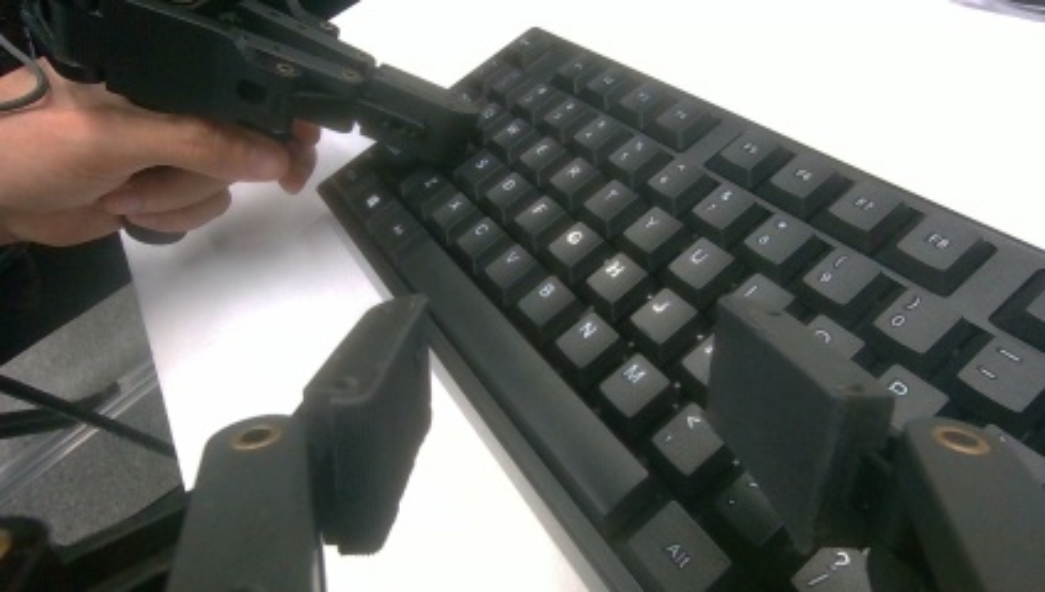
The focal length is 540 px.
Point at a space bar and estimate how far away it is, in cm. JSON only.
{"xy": [605, 477], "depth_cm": 12.5}
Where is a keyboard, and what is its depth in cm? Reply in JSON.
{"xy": [624, 205], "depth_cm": 16.8}
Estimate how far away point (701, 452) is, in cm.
12.1
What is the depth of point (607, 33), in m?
0.27
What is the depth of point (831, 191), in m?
0.15
